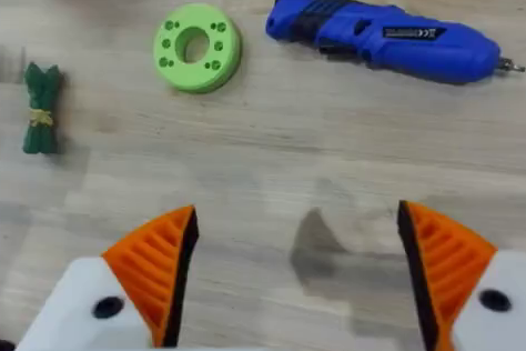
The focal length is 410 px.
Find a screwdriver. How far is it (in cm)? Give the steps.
Pixel: (384, 38)
Opposite edges: (269, 12), (524, 68)
Size in the image = sqrt((524 - 269)^2 + (68 - 12)^2) = 261 px
Real size ≈ 23.2 cm
Distance from the camera = focal length * real size / size in the image = 410 * 23.2 / 261 = 36.4 cm
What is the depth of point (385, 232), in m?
0.374
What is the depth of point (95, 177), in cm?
44.3
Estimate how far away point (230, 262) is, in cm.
40.4
